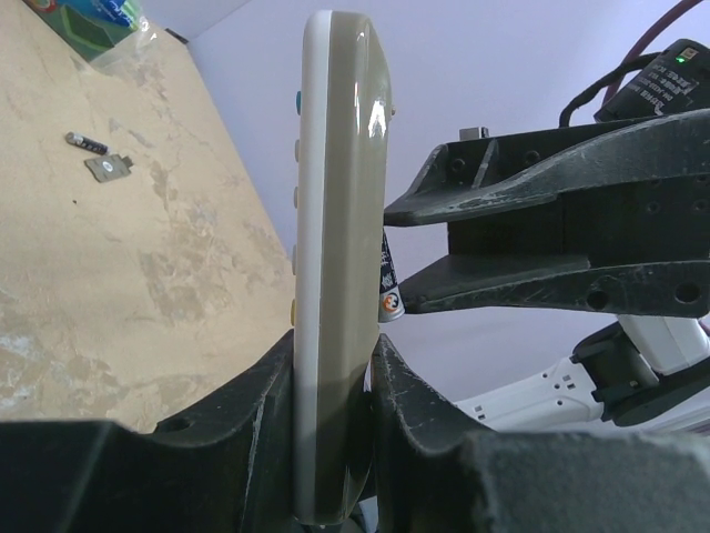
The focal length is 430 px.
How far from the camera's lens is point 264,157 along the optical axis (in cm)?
82.9

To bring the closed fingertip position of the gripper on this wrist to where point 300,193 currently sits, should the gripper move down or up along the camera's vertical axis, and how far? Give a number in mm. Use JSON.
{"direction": "up", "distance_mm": 42}

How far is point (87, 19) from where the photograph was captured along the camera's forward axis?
45.0cm

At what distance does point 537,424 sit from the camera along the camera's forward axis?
0.47 m

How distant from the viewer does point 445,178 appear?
18.8 centimetres

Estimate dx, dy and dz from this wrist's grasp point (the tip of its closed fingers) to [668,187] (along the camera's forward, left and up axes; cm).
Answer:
(1.2, -12.3, 5.5)

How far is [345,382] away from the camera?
10.5 cm

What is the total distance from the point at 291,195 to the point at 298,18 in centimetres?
33.0

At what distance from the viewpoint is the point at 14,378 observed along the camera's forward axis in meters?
0.27

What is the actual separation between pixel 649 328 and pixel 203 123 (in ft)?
2.24

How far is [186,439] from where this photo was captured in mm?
63

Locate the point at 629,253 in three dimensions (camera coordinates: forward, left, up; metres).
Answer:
(0.168, -0.105, 0.006)

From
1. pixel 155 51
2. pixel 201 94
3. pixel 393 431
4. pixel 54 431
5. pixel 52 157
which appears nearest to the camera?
pixel 54 431

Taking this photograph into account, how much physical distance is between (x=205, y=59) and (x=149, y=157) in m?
0.43

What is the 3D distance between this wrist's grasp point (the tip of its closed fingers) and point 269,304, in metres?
0.50

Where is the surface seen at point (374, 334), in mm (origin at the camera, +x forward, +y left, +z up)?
(120, -3, -18)

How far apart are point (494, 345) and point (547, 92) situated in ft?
1.47

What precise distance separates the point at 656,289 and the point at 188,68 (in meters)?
0.81

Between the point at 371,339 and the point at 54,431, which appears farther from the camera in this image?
the point at 371,339

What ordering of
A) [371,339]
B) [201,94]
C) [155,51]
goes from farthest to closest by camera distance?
1. [201,94]
2. [155,51]
3. [371,339]

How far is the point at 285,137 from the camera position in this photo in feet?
2.69

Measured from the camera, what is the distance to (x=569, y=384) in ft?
1.57

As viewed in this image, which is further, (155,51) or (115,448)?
(155,51)

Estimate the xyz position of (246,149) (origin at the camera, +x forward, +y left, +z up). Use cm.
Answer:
(83.4, 22.3, 23.3)

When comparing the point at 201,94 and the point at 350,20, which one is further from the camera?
the point at 201,94

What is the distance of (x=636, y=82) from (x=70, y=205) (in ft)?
1.38

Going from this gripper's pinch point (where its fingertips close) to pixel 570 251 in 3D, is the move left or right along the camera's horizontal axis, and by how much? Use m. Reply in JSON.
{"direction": "right", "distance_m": 0.095}
